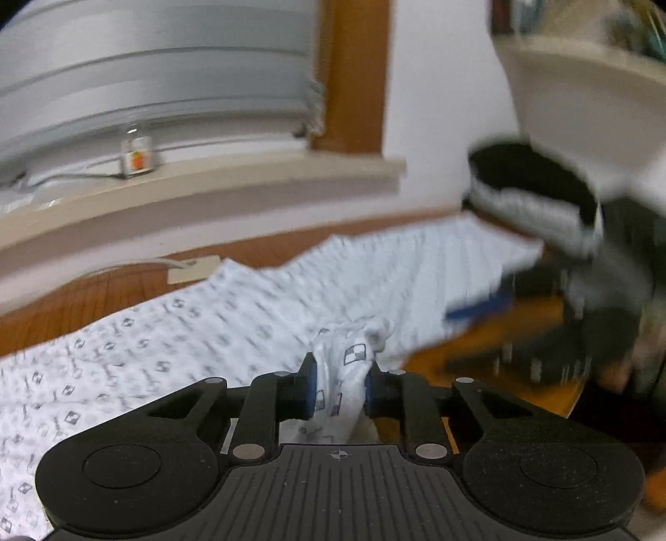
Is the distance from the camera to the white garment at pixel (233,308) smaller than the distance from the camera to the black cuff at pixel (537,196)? yes
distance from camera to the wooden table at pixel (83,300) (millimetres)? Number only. 267
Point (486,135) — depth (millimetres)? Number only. 659
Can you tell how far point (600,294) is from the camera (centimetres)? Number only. 17.1
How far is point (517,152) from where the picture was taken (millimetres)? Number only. 609
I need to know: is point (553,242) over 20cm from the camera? yes
